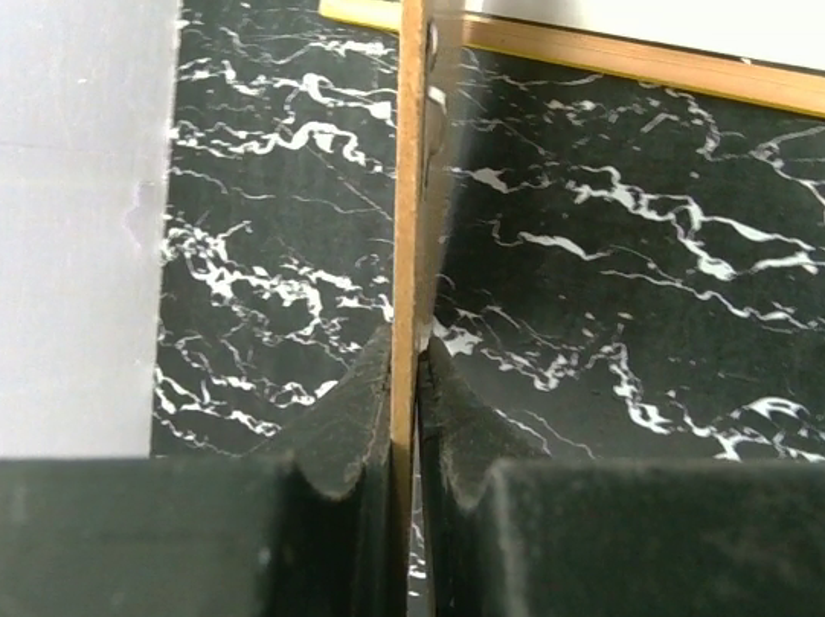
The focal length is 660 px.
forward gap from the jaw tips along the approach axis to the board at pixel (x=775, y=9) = 26.2 cm
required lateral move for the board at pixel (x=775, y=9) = right
